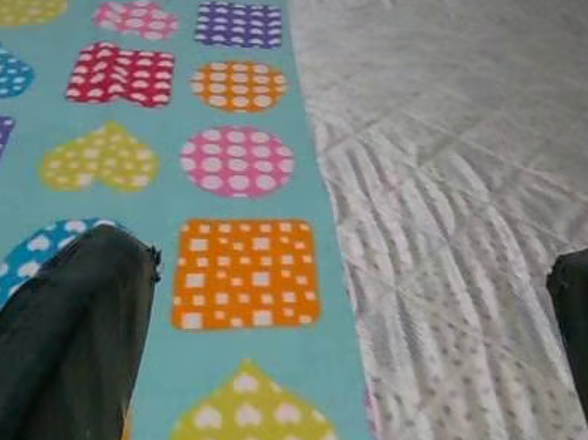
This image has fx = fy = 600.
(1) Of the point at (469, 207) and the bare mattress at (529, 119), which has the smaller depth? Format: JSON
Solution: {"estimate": "point at (469, 207)"}
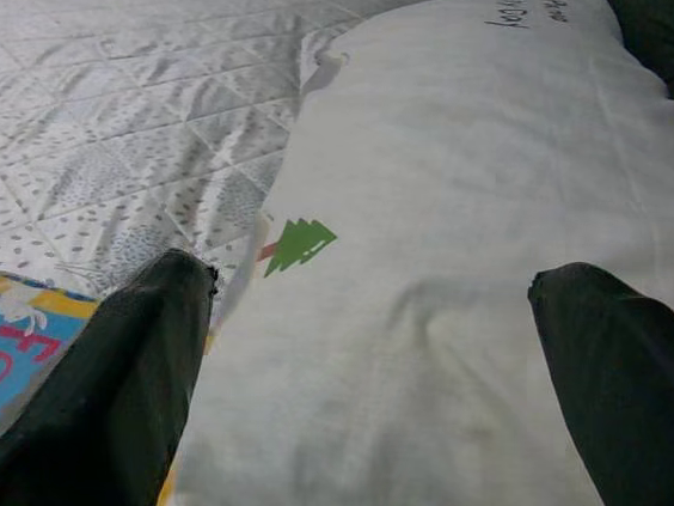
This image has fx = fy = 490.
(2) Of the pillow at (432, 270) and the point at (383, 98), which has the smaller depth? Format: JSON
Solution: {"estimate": "pillow at (432, 270)"}
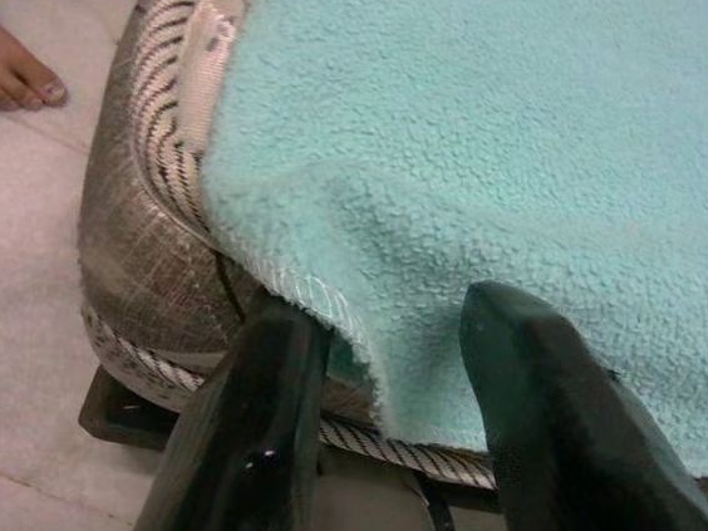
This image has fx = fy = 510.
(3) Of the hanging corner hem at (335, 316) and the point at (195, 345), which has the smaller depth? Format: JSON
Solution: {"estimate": "hanging corner hem at (335, 316)"}
